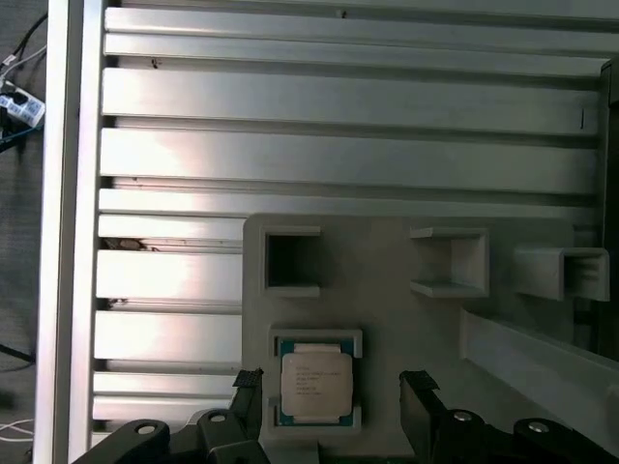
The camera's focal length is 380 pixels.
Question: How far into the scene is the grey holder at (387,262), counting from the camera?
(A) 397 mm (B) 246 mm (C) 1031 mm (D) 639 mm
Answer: (B) 246 mm

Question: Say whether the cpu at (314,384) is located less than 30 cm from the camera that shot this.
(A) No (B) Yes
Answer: (B) Yes

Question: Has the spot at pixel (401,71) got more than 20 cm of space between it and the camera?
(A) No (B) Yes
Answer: (B) Yes

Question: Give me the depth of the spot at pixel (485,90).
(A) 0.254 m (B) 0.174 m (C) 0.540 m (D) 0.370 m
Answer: (A) 0.254 m

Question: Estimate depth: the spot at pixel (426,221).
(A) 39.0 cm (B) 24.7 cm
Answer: (B) 24.7 cm

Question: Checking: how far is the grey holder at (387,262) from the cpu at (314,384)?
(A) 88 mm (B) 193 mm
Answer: (A) 88 mm

